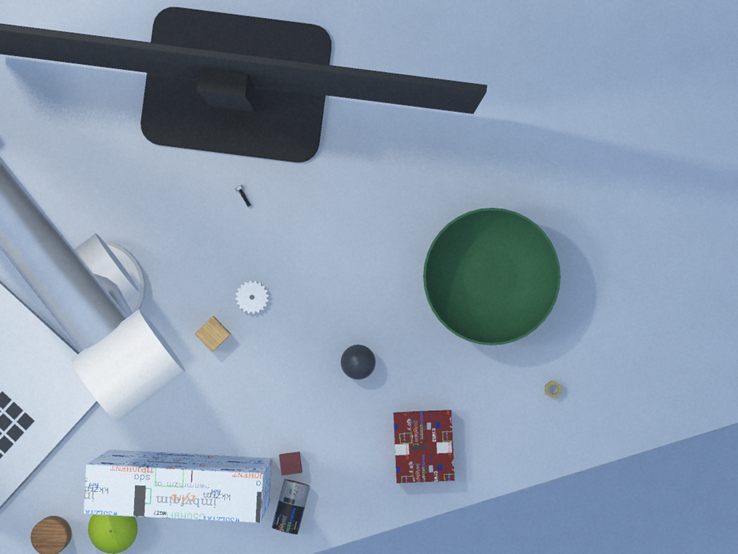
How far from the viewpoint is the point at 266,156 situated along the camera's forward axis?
3.287 m

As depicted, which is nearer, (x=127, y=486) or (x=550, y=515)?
(x=127, y=486)

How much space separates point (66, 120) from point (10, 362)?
303 mm

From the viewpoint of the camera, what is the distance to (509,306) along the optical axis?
10.795 feet

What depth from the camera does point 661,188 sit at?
3.297 metres

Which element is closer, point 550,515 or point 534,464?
point 534,464

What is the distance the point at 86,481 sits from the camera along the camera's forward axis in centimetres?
302.3

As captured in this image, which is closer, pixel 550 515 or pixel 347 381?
pixel 347 381

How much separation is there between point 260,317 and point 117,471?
1.162 feet

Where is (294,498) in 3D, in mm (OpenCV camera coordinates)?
(-90, 268, 3263)

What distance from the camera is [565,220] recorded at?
3.297 m

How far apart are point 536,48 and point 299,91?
0.307 metres

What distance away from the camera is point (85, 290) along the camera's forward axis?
2984mm

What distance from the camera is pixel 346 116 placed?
3.297 meters

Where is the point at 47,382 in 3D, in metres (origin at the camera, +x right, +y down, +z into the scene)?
(-0.391, 0.129, 3.284)

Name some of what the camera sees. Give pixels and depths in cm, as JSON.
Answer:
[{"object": "box", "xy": [178, 486], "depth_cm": 302.3}]

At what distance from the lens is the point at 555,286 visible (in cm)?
324.9

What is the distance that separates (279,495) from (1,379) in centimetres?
36.8
